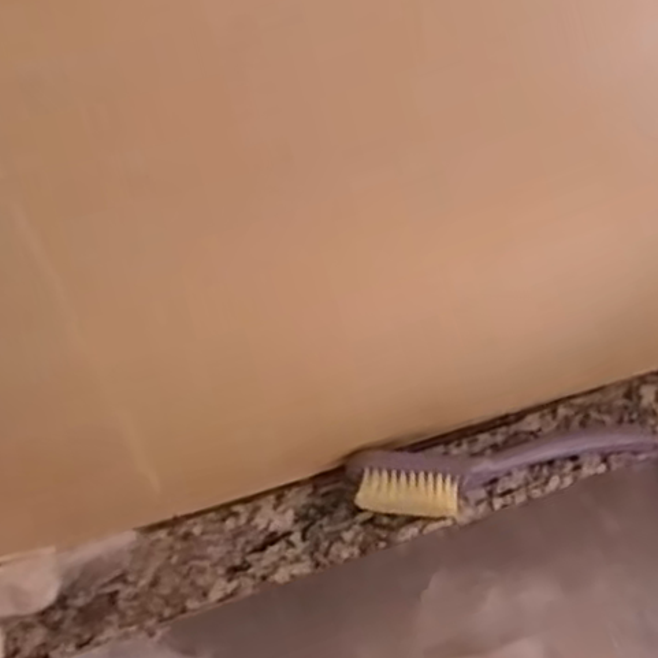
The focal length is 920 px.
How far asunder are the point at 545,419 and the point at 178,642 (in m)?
0.319

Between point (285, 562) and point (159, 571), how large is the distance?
3.11 inches

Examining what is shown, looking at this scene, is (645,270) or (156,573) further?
(645,270)

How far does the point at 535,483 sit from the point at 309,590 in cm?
20.5

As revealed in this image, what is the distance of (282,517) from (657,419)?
27.4cm

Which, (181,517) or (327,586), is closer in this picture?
(181,517)

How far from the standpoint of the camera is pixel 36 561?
576mm

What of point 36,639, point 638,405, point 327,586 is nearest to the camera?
point 36,639

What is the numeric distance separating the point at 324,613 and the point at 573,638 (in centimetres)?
18.8

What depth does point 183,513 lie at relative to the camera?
1.983 feet

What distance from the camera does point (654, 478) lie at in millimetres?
746

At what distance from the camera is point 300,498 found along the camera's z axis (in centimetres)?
61.2

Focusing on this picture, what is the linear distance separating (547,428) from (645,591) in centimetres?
17.7

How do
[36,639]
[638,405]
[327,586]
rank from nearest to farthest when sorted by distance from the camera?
[36,639] → [638,405] → [327,586]

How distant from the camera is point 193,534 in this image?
60.1 centimetres

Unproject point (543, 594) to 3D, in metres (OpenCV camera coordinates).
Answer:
(0.158, 0.195, 0.670)

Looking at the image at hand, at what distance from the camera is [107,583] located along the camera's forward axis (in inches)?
23.07

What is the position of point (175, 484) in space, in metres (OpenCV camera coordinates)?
(-0.100, 0.102, 0.610)

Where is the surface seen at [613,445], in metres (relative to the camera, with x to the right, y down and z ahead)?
(0.198, 0.081, 0.626)

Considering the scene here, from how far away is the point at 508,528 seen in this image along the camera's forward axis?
28.39 inches

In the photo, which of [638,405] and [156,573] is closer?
[156,573]

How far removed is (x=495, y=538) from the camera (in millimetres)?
713

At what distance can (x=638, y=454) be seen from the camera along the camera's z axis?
628 millimetres
